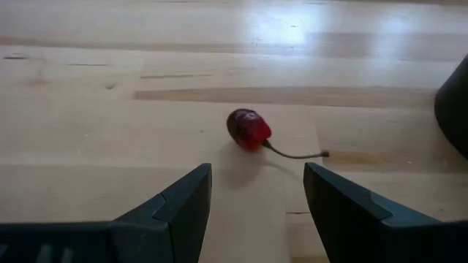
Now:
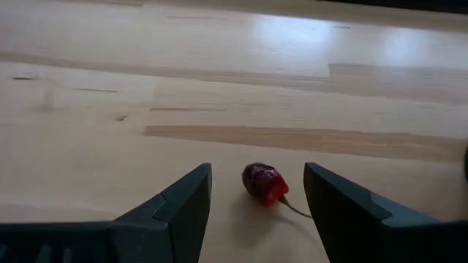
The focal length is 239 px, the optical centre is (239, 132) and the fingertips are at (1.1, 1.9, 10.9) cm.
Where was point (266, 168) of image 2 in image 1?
[248, 112]
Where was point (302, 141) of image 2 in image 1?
[284, 97]
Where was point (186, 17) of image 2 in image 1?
[172, 1]
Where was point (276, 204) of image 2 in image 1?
[260, 148]
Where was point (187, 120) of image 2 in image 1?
[175, 85]
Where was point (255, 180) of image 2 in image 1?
[238, 122]
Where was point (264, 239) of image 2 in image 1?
[251, 181]
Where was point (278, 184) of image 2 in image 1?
[260, 127]
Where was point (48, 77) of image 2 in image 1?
[39, 56]
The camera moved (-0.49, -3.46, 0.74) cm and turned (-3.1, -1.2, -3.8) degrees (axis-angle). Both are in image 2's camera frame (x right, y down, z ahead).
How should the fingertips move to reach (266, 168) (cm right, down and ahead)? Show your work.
In image 1: (248, 112)
Lens distortion: small
Without the rotation = (248, 112) rotated by (3.1, 1.2, 3.8) degrees = (255, 100)
Parallax in y = 100 - 168 = -68 px
Pixels from centre = 100 - 132 = -32 px
Depth = (focal length · move down - pixels from centre · move ahead) / parallax = (239 · (-3.46) - (-32) · 0.74) / (-68) = (-826.94 - (-23.68)) / (-68) = -803.26 / (-68) = 11.8 cm
Right of the camera = (x - centre x) · depth / focal length = (266 - 239) · 11.8 / 239 = 1.3 cm
Down from the camera = (y - centre y) · depth / focal length = (168 - 132) · 11.8 / 239 = 1.8 cm
From the fingertips = (right, down, depth) - fingertips = (1.3, 1.8, 11.8) - (1.1, 1.9, 10.9) = (0.2, -0.1, 0.9) cm
Would the fingertips close on that exact spot? maybe
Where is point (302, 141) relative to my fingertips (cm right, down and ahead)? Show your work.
In image 1: (284, 97)
Lens distortion: small
Without the rotation = (284, 97) rotated by (3.1, 1.2, 3.8) degrees = (292, 87)
Parallax in y = 87 - 141 = -54 px
Pixels from centre = 87 - 132 = -45 px
Depth = (focal length · move down - pixels from centre · move ahead) / parallax = (239 · (-3.46) - (-45) · 0.74) / (-54) = (-826.94 - (-33.3)) / (-54) = -793.64 / (-54) = 14.7 cm
Right of the camera = (x - centre x) · depth / focal length = (302 - 239) · 14.7 / 239 = 3.9 cm
Down from the camera = (y - centre y) · depth / focal length = (141 - 132) · 14.7 / 239 = 0.6 cm
From the fingertips = (right, down, depth) - fingertips = (3.9, 0.6, 14.7) - (1.1, 1.9, 10.9) = (2.8, -1.3, 3.8) cm
Would the fingertips close on that exact spot? no
